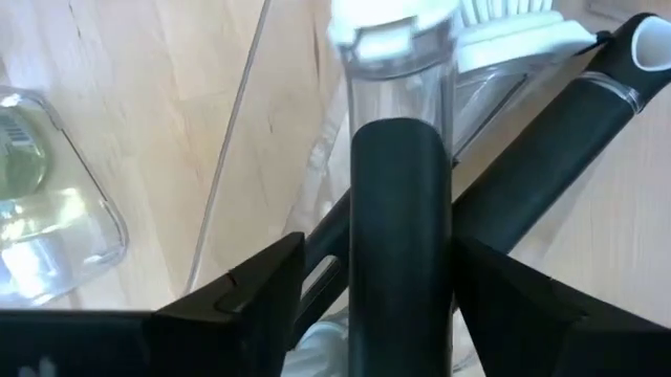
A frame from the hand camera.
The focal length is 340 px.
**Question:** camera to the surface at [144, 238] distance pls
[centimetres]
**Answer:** Depth: 26.1 centimetres.

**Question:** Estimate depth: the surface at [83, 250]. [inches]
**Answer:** Approximately 10.8 inches.

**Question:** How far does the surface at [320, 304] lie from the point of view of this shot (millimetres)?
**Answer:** About 134 millimetres from the camera.

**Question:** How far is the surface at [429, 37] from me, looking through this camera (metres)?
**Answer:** Maybe 0.099 metres.

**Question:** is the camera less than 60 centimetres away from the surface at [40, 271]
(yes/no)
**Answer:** Yes.

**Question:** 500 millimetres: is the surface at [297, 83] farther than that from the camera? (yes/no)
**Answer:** No.

